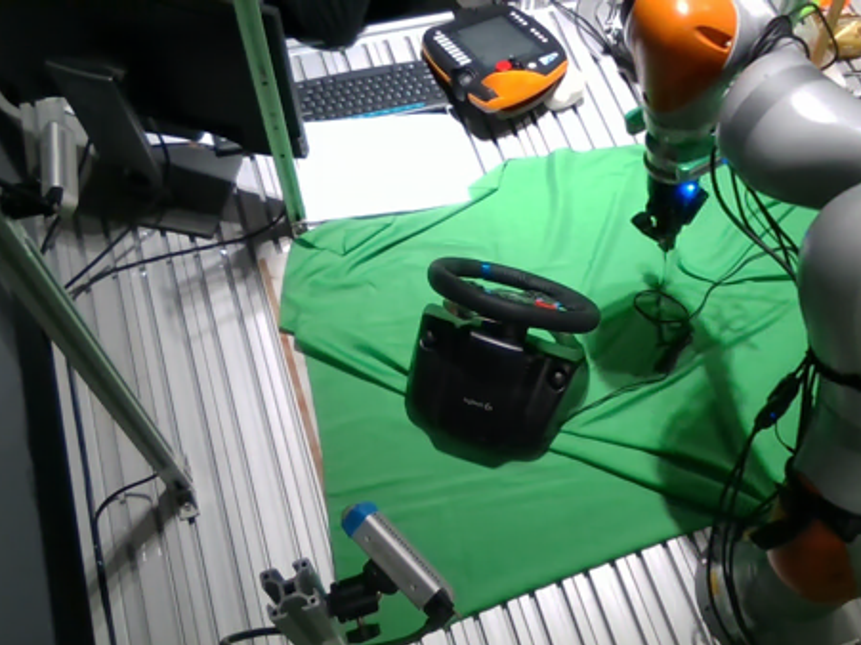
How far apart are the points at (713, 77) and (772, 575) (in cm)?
58.4
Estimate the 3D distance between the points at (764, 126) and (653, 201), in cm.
36.9
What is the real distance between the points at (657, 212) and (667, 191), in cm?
4.8
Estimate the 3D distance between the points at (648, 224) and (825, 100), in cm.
41.7
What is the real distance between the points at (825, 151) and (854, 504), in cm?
36.6
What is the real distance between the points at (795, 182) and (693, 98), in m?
0.227
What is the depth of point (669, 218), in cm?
126.6
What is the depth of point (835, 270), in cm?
76.3
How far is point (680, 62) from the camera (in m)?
1.002
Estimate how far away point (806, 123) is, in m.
0.860
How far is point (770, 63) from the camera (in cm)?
90.3
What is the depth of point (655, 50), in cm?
100.6
